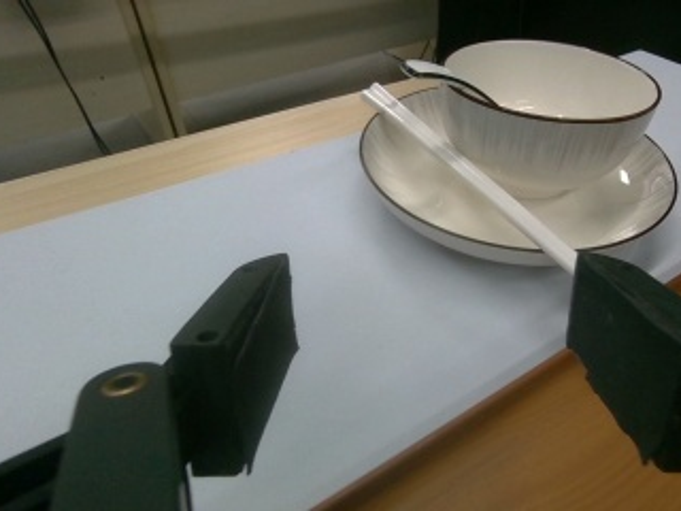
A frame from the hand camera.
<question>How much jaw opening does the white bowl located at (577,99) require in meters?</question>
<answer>0.098 m.</answer>
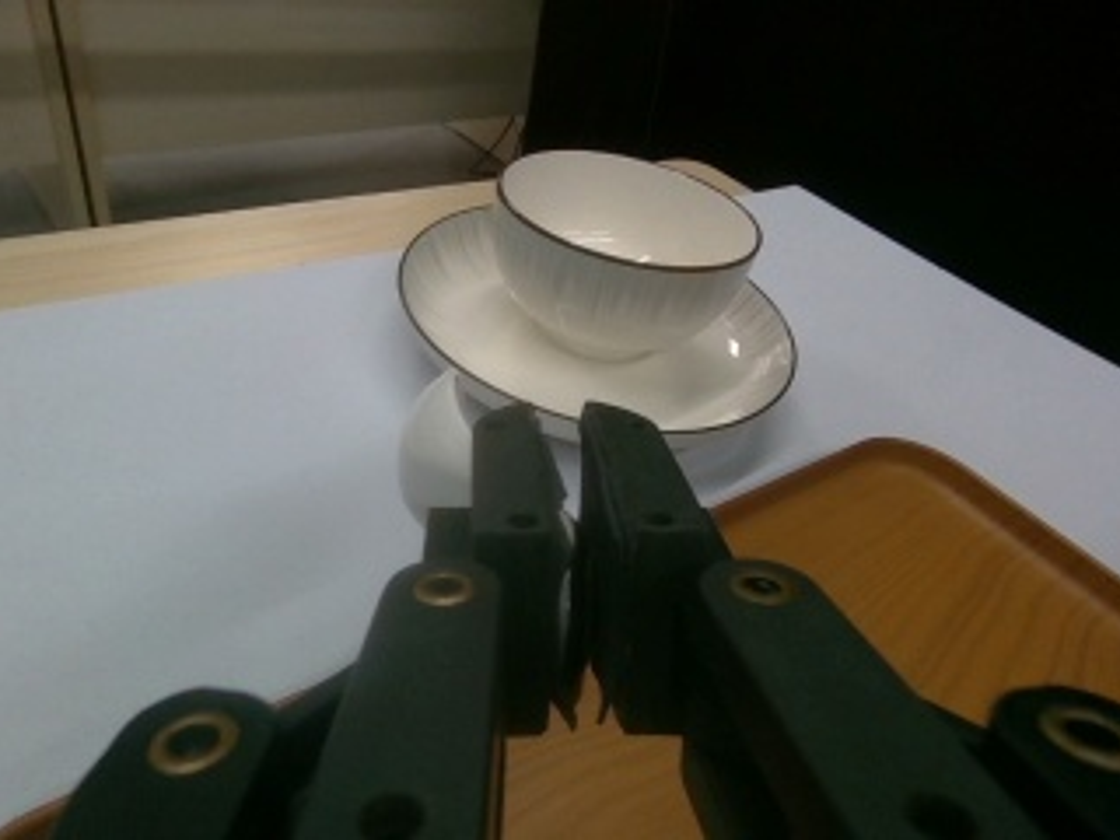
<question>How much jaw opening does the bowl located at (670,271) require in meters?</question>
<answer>0.112 m.</answer>
